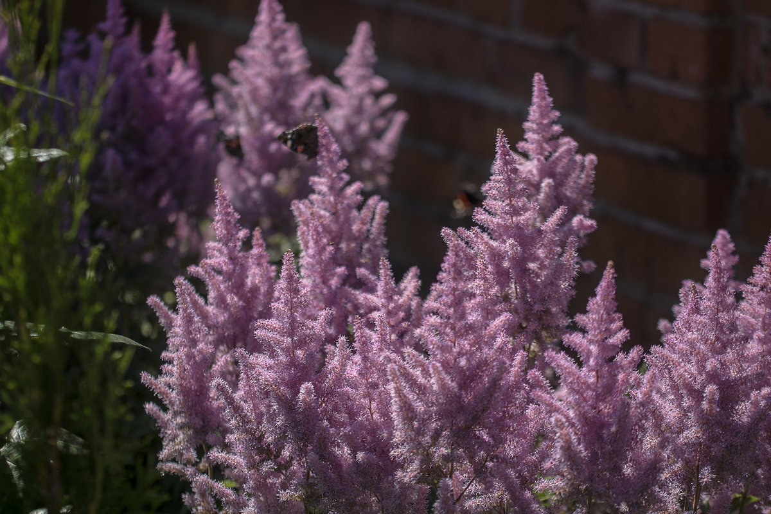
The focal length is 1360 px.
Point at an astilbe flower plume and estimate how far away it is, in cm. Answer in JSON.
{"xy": [488, 342], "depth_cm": 82.4}
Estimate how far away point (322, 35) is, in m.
2.23
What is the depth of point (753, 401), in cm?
82.5
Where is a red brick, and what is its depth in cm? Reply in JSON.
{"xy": [662, 190], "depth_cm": 159.7}
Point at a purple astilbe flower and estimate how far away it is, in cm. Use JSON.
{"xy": [209, 340], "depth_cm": 91.5}
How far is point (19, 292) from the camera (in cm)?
75.9
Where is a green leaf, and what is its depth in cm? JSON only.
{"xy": [103, 336], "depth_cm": 82.7}
